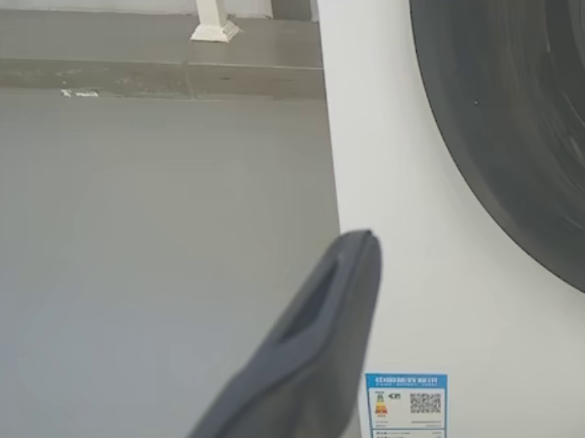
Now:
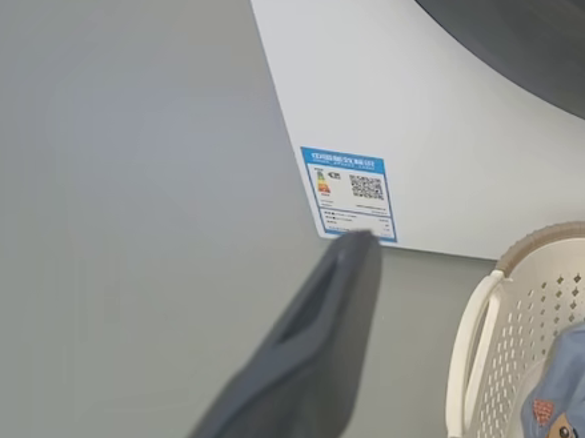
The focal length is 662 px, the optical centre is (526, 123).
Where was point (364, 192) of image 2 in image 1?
[422, 408]
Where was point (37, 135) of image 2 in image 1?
[14, 395]
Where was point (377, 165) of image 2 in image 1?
[440, 381]
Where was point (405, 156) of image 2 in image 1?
[466, 369]
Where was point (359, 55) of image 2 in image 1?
[437, 281]
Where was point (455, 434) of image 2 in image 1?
out of view
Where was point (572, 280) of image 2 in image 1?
out of view
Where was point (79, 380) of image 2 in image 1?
out of view
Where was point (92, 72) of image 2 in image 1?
[63, 317]
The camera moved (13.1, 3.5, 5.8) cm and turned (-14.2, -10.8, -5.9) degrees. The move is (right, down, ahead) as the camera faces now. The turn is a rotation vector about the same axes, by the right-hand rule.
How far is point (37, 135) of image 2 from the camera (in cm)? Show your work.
Match in image 1: (14, 395)
Lens distortion: too large to triangulate
Depth by eye ≈ 66.6 cm
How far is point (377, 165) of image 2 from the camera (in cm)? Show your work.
Match in image 1: (440, 381)
Lens distortion: small
With the camera's turn undone = (440, 381) rotated by (14.2, 10.8, 5.9) degrees = (551, 201)
Shift in x = 551 - 377 = 174 px
Pixels from centre = 551 - 526 = 25 px
Depth = (focal length × move right - pixels from centre × move ahead) / shift = (662 × 13.1 - 25 × 5.8) / 174 = (8672.2 - 145) / 174 = 8527.2 / 174 = 49.0 cm
